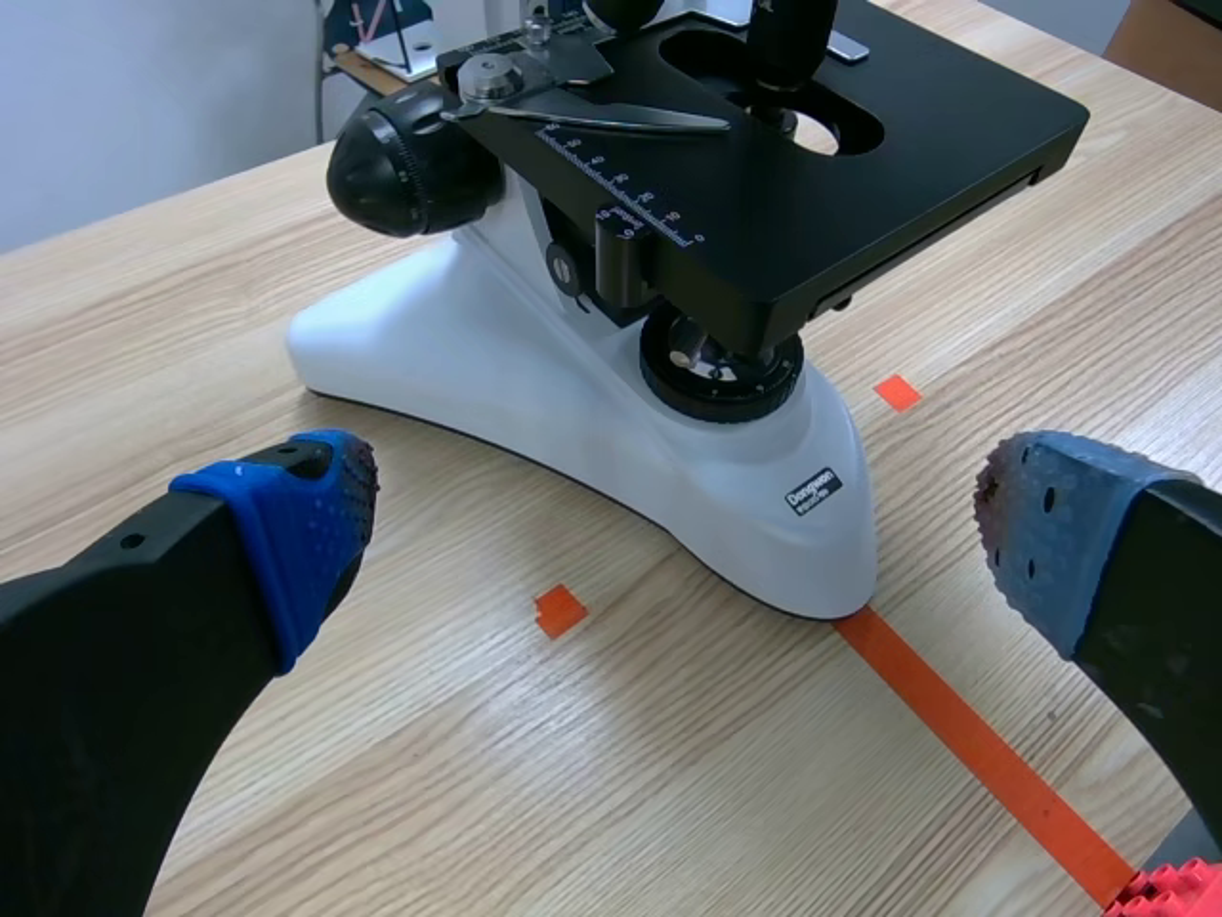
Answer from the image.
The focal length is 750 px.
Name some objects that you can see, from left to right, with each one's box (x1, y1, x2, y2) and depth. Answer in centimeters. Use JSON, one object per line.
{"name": "orange tape", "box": [535, 585, 588, 640], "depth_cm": 31.9}
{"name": "orange tape", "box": [834, 608, 1134, 907], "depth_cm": 27.3}
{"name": "orange tape", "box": [874, 374, 922, 413], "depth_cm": 39.6}

